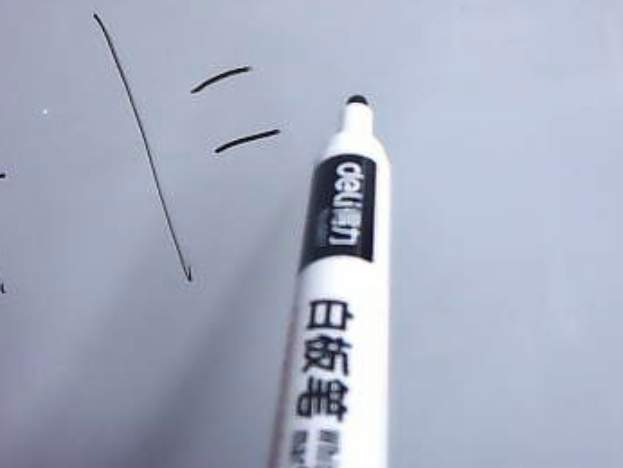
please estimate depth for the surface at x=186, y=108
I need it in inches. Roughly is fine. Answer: 13 inches
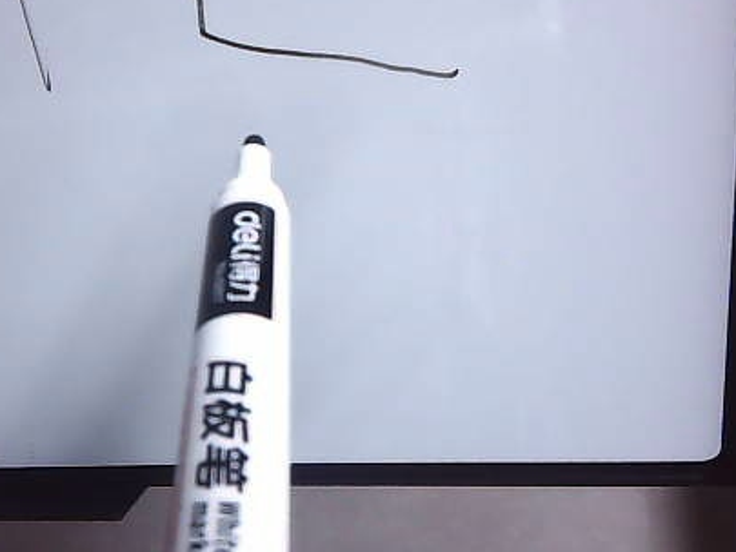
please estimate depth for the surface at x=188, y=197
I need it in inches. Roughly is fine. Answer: 15 inches
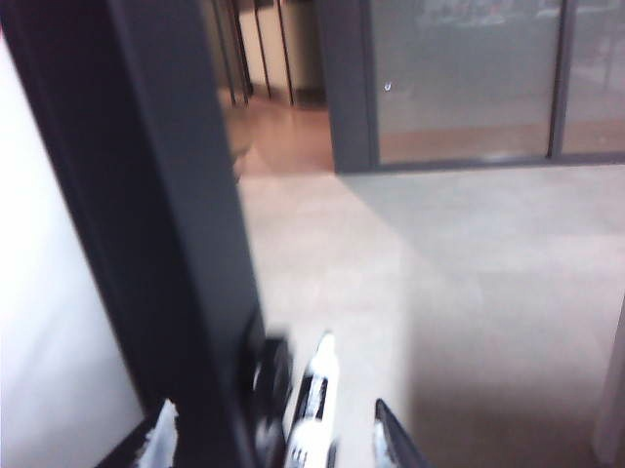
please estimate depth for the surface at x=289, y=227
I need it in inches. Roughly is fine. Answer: 97 inches
